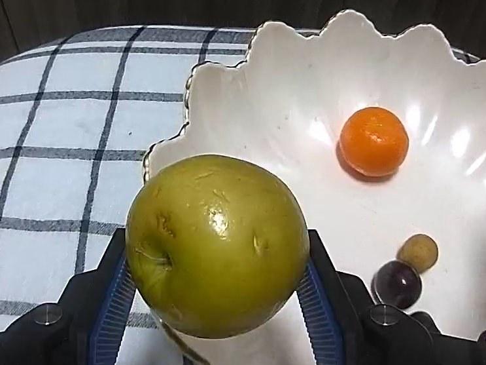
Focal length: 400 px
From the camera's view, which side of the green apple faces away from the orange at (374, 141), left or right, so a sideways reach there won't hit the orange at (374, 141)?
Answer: left
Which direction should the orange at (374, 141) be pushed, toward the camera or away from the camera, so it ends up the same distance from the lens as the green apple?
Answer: toward the camera
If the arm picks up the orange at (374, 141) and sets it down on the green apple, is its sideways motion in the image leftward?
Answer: yes
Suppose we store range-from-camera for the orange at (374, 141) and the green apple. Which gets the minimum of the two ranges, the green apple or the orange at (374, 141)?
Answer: the green apple
